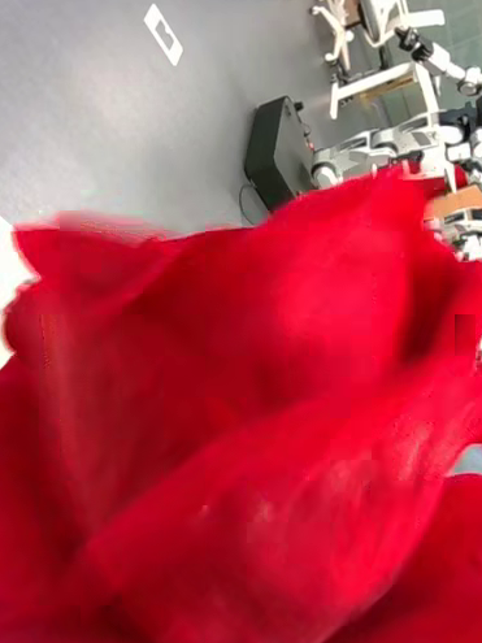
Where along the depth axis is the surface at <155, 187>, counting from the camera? Approximately 79.1 inches.
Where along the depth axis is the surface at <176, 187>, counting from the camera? Approximately 83.4 inches.
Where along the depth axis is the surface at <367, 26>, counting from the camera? Approximately 162.3 inches.
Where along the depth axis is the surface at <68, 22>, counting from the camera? Approximately 67.9 inches.
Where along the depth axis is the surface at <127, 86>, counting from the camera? Approximately 76.7 inches.
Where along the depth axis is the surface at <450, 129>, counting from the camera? Approximately 99.3 inches.
